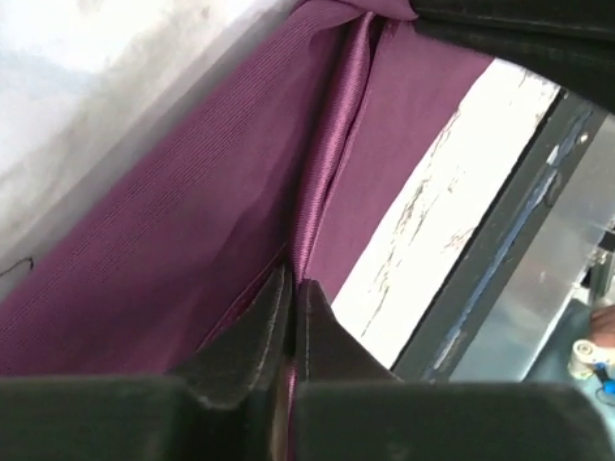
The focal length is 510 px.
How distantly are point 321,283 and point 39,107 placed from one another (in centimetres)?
12.6

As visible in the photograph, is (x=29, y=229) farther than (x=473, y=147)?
No

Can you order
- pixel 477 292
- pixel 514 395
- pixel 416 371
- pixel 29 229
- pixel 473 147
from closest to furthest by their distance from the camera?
1. pixel 514 395
2. pixel 29 229
3. pixel 473 147
4. pixel 416 371
5. pixel 477 292

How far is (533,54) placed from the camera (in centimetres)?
12.9

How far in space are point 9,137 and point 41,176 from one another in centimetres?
1.1

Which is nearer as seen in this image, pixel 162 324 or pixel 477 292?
pixel 162 324

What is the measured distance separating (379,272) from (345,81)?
11.8cm

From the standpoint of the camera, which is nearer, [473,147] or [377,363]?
[377,363]

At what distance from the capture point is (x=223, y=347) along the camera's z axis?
0.093 m

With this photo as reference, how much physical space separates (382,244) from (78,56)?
16.3 centimetres

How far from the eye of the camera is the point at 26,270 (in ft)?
0.372

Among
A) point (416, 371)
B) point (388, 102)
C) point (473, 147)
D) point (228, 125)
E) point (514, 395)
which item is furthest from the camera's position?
point (416, 371)

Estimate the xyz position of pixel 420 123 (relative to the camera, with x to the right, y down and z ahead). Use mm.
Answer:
(46, -44, 205)

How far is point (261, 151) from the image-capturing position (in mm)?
145

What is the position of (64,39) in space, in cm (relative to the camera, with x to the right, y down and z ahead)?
(-4.7, -3.7, 9.8)

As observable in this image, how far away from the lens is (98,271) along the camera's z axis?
0.122 meters

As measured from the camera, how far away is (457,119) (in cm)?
24.0

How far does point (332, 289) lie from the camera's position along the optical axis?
0.213 meters

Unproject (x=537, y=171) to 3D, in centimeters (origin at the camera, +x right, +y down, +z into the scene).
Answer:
(17.3, -4.4, 37.6)

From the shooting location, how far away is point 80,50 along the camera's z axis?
3.98 inches

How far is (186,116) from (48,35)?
0.035 meters

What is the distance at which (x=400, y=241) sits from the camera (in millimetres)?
251
